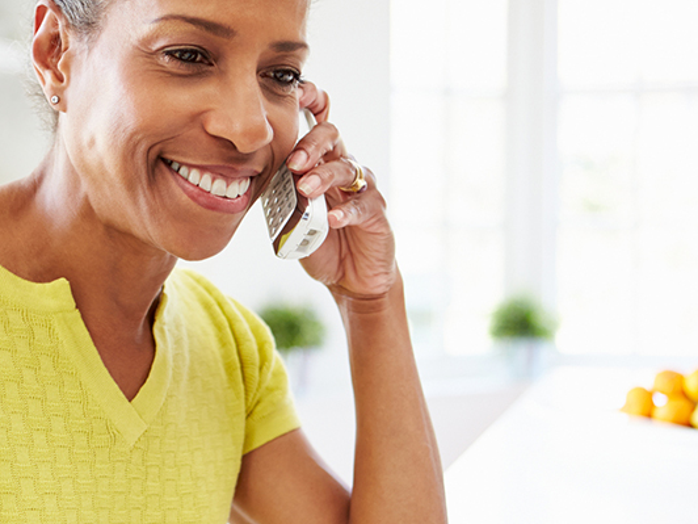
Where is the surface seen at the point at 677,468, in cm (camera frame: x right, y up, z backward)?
(51, -32, -190)

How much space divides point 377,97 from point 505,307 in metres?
1.04

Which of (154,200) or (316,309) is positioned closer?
(154,200)

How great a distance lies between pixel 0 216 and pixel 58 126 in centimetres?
11

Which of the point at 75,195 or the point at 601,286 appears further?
the point at 601,286

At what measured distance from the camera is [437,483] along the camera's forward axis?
1.29 meters

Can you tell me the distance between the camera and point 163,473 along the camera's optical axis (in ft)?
3.88

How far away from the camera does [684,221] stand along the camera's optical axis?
4.85 m

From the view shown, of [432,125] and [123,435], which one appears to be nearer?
[123,435]

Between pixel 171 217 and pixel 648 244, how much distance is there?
403cm

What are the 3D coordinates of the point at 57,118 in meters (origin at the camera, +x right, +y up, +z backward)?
(-0.29, 0.14, -1.20)

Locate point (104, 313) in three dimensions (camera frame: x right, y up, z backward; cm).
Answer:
(-25, -5, -122)

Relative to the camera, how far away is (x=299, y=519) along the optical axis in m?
1.32

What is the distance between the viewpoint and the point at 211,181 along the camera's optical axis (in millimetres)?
1104

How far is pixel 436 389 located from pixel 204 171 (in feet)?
12.2

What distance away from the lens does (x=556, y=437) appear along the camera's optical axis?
2134 mm

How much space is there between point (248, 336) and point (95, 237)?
0.91 feet

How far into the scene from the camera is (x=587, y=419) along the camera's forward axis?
7.01 feet

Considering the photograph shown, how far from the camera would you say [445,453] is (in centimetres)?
464

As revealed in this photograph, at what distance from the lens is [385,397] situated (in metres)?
1.30

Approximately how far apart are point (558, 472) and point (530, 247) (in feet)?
10.5
